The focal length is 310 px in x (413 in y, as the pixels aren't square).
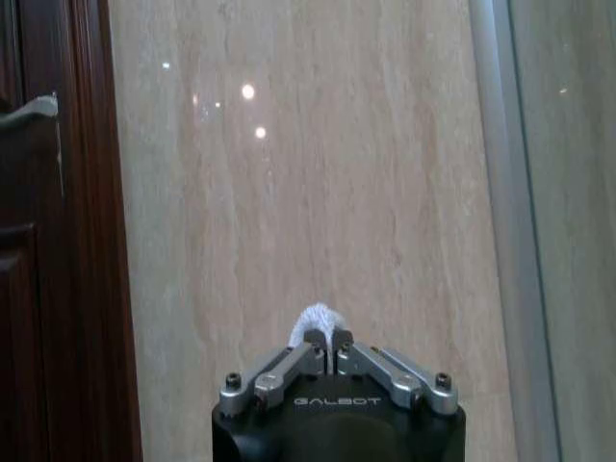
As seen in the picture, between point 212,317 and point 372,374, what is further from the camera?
point 212,317

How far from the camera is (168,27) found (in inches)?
16.42

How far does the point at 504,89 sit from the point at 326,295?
0.33 m

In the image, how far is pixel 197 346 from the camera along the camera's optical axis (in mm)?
410

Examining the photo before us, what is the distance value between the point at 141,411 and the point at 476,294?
0.47 meters

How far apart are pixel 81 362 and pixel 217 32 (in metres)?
0.37

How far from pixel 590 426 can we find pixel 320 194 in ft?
1.31

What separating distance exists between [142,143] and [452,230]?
43.1 cm

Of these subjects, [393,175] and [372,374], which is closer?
[372,374]

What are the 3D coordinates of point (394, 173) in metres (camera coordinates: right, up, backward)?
(0.110, 0.064, -0.428)

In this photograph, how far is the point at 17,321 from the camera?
0.49 metres

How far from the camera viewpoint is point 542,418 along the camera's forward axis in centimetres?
42.1

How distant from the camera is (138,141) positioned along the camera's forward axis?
0.41 metres

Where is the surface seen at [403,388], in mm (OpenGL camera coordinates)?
(36, -46, -125)

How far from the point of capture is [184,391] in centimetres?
40.8

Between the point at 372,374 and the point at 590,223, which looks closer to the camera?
the point at 372,374

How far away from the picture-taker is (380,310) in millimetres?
423

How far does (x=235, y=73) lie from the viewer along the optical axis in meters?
0.42

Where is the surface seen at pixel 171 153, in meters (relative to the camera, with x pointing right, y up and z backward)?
(-0.191, 0.083, -0.414)

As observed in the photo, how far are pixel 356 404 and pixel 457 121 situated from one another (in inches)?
15.63

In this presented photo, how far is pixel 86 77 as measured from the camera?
0.40m
